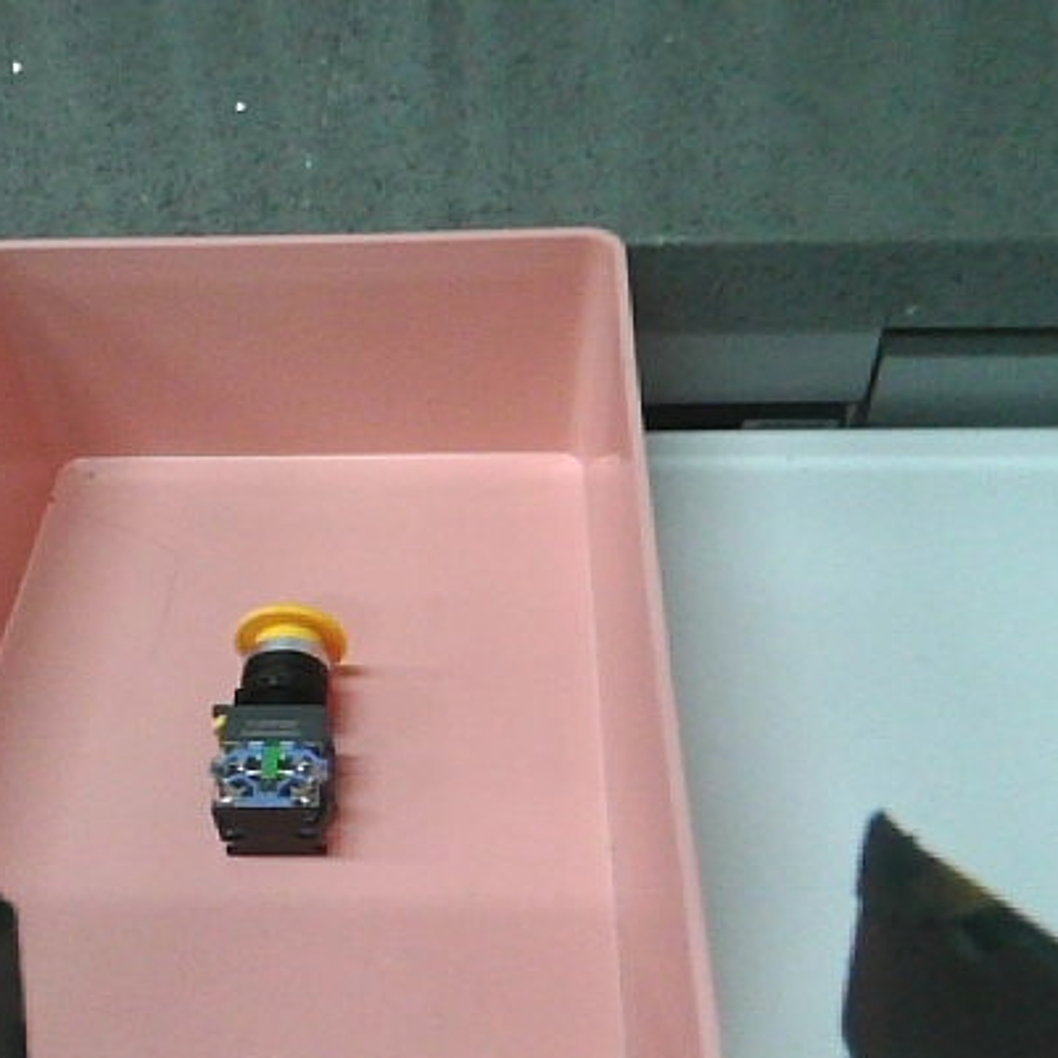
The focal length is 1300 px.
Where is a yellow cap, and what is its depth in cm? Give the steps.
Position in the image: (275, 621)
Endpoints: (239, 625), (347, 637)
Size in the image = √((347 - 239)² + (637 - 625)²) = 109 px
Physical size ≈ 3.7 cm
Depth = focal length · physical size / size in the image = 1300 · 3.7 / 109 = 44.1 cm
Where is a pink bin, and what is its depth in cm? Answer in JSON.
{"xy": [439, 1027], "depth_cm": 37.3}
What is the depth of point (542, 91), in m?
0.557
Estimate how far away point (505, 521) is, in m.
0.510
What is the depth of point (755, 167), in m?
0.506
